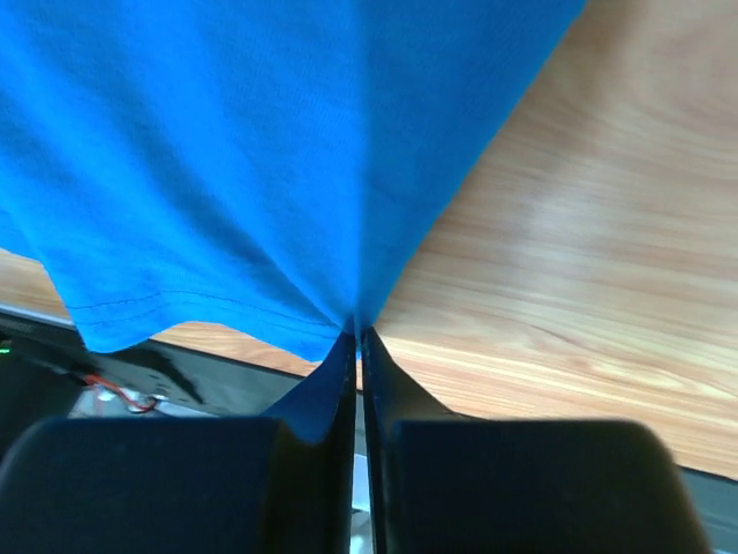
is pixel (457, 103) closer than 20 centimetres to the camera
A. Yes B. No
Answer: A.
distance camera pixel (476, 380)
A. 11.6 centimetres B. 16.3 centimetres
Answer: B.
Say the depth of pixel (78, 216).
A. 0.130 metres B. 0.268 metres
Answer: A.
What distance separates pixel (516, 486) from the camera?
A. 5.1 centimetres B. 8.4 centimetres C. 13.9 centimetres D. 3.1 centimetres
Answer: D.
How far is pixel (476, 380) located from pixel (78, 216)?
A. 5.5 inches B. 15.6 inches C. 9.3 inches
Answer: A.
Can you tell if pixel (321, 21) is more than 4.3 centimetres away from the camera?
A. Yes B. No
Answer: A.
